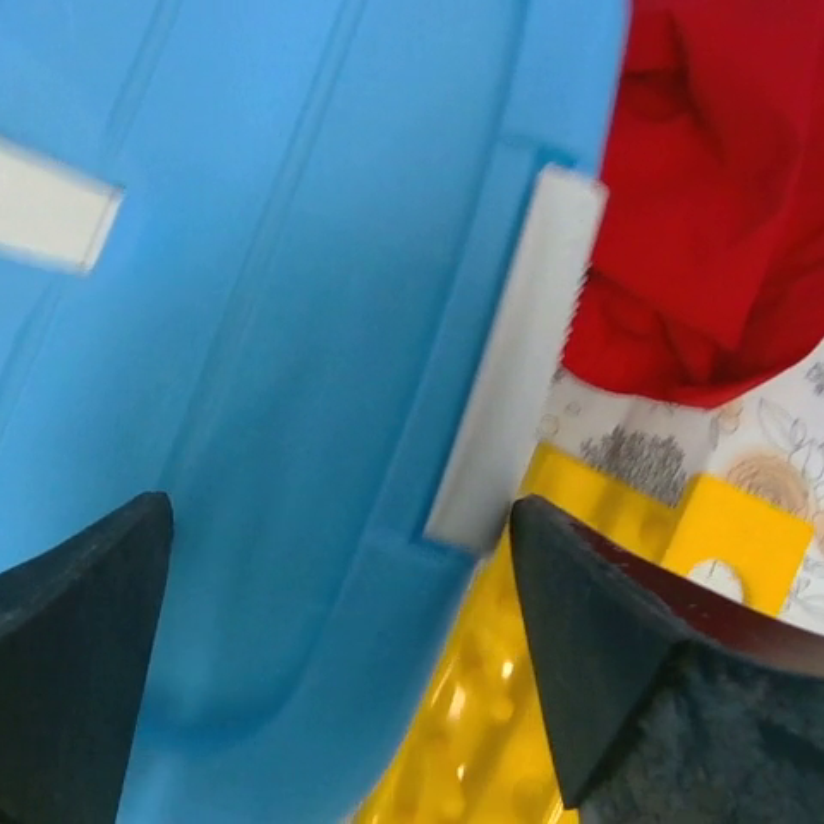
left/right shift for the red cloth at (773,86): 15.9 centimetres right
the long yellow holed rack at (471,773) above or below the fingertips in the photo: Below
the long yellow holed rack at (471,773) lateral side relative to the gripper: Right
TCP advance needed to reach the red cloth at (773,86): 18.7 centimetres
